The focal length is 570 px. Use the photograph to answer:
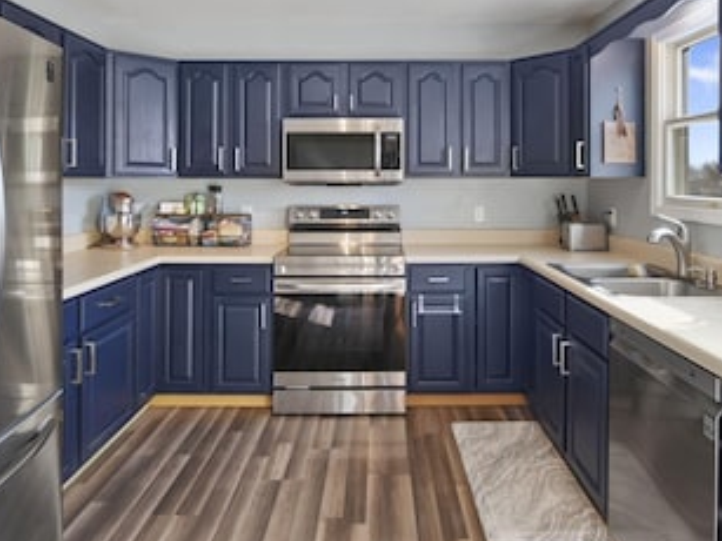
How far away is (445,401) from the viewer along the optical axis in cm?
349

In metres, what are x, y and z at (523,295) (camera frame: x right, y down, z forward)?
(0.95, 0.12, 3.31)

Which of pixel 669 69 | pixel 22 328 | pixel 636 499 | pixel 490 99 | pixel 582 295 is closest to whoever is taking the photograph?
pixel 22 328

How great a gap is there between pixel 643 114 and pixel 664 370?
184cm

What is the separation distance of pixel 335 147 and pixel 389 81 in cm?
55

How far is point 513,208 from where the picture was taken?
12.6 feet

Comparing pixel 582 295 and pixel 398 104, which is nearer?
pixel 582 295

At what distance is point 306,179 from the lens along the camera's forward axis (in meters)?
3.55

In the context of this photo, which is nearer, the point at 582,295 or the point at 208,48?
the point at 582,295

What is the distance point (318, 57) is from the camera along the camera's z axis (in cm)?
365

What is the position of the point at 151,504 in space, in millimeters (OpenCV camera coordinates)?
(-850, 931, 2544)

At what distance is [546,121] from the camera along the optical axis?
10.9 ft

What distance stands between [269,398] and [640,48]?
2.88 metres

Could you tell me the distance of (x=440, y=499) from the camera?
8.26ft

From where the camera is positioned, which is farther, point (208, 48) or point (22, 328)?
point (208, 48)

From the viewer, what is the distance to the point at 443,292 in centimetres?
337

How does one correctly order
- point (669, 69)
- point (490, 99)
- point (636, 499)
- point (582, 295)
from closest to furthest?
point (636, 499) → point (582, 295) → point (669, 69) → point (490, 99)

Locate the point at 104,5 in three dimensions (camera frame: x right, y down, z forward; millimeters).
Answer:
(-1579, -1650, 3378)

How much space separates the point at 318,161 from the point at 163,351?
1.45 metres

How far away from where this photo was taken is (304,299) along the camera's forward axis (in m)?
3.35

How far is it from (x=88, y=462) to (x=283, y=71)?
7.77 ft

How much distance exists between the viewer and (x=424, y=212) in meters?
3.88

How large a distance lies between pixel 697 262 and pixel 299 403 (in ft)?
7.19
